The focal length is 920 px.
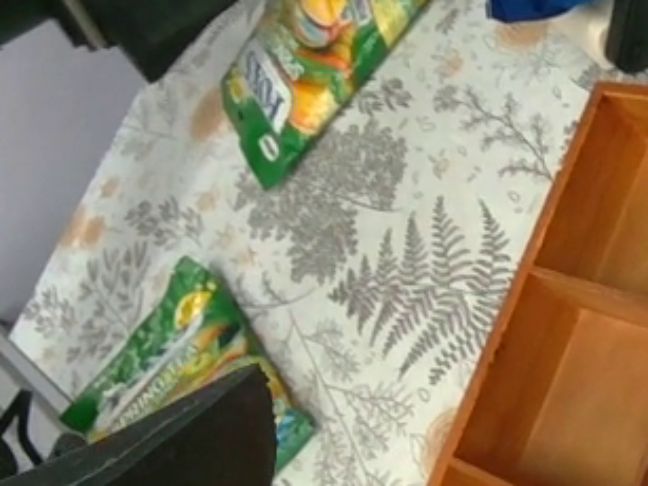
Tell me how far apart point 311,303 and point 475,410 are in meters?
0.19

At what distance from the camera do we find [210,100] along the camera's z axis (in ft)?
2.33

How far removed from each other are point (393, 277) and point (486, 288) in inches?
2.60

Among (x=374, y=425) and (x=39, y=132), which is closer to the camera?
(x=374, y=425)

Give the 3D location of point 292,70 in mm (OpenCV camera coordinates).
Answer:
(-17, -108, 598)

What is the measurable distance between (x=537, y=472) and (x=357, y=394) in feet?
0.42

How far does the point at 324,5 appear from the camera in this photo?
1.946ft

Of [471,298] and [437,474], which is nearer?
[437,474]

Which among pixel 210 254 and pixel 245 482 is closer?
pixel 245 482

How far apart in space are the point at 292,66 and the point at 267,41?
0.145 ft

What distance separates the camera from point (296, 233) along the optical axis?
575 mm

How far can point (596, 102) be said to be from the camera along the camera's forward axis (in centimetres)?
37.7

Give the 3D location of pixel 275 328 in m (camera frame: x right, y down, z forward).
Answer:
(-0.026, 0.050, 0.555)

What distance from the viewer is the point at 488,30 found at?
1.698 ft

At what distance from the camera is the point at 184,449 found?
0.12m

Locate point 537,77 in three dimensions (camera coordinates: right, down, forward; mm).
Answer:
(112, -88, 476)

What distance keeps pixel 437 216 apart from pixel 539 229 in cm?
12.1

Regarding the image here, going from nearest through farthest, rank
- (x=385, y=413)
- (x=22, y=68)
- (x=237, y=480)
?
(x=237, y=480) < (x=385, y=413) < (x=22, y=68)

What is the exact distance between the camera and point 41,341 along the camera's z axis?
2.472 feet

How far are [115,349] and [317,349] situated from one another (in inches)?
8.06

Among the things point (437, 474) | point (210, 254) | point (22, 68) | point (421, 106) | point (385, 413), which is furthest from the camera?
point (22, 68)

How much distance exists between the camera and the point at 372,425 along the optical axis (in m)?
0.47

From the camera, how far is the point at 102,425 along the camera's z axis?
23.65 inches
